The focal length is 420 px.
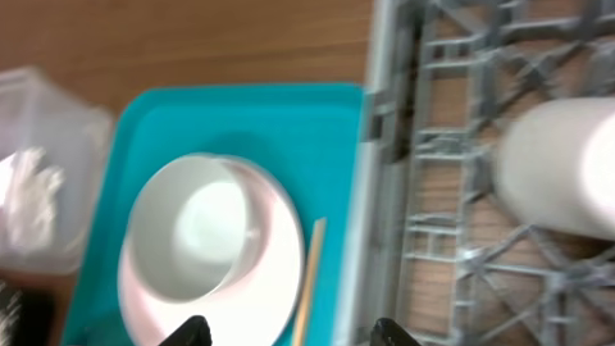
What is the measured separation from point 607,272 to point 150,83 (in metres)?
0.445

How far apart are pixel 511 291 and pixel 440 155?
0.099 meters

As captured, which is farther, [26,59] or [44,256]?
[26,59]

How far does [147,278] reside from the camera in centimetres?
33.3

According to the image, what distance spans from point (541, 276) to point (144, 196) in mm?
306

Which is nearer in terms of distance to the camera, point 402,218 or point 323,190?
point 402,218

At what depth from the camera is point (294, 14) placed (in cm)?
40.8

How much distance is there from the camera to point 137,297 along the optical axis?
0.372 metres

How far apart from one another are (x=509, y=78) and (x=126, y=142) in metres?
0.373

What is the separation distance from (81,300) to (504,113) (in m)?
0.422

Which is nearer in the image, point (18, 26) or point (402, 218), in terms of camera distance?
point (402, 218)

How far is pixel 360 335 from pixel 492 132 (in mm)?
170

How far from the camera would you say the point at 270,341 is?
305 mm

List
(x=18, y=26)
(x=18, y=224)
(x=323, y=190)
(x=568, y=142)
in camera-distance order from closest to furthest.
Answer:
(x=568, y=142) < (x=323, y=190) < (x=18, y=224) < (x=18, y=26)

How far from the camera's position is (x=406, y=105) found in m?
0.299

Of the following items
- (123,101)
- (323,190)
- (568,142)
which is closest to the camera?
(568,142)

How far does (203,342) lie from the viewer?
8.6cm

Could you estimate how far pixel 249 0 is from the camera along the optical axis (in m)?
0.438

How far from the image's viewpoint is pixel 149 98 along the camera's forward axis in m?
0.445

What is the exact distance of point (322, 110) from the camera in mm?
362

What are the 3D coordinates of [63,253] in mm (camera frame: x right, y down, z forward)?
(-272, 89, 446)

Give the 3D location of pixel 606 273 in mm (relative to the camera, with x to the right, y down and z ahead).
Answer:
(172, 58, 244)

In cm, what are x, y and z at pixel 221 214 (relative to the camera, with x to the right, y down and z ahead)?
(-7.8, 3.7, 36.9)
